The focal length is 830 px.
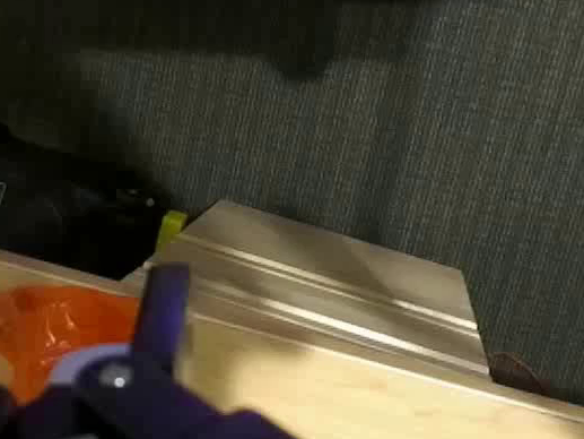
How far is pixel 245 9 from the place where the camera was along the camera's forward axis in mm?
1343

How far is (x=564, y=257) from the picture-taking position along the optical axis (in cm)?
135.3

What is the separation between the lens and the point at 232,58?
4.471ft

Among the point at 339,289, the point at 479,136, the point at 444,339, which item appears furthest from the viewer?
the point at 479,136

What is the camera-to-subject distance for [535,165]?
1332 mm

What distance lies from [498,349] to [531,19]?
532 mm

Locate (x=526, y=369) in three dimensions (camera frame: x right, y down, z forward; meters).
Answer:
(0.389, 0.248, 1.388)

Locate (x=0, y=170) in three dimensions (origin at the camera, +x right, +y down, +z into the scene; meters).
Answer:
(-0.427, -0.072, 1.199)

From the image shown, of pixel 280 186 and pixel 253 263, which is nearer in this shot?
pixel 253 263

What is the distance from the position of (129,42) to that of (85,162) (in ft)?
0.704

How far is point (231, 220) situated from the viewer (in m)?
1.243

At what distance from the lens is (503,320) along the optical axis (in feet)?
4.530

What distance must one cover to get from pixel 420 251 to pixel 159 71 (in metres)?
0.529

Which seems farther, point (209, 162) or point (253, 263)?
point (209, 162)

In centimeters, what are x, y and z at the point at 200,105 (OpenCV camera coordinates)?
(-15.4, -19.1, 138.7)

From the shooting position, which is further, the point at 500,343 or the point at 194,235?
the point at 500,343

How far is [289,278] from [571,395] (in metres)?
0.634

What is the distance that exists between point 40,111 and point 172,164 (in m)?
0.252

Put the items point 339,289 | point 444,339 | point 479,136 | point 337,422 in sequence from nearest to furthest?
point 337,422
point 444,339
point 339,289
point 479,136

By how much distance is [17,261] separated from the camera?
0.613 metres

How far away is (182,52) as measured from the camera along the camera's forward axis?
1.373 m

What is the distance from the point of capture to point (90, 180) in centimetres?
128.6

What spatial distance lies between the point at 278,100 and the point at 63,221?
409 millimetres
